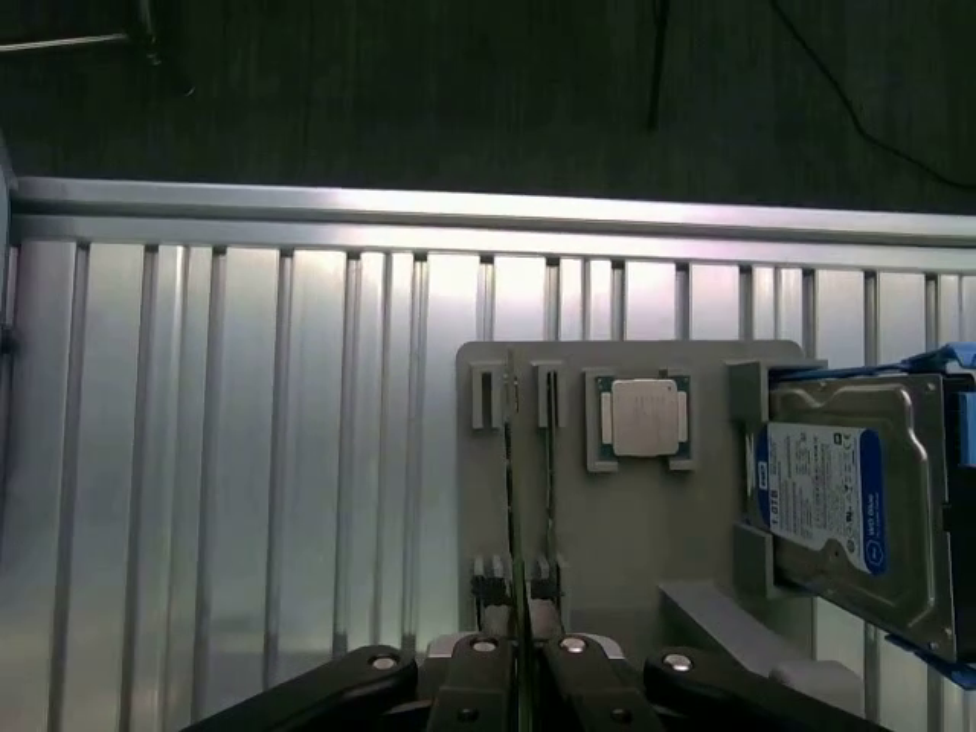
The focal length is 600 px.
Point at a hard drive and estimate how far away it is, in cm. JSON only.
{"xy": [862, 484], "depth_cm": 24.7}
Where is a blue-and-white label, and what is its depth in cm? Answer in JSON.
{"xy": [818, 473], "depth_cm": 27.6}
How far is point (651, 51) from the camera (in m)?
1.255
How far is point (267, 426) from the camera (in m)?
0.350
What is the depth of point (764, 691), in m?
0.091
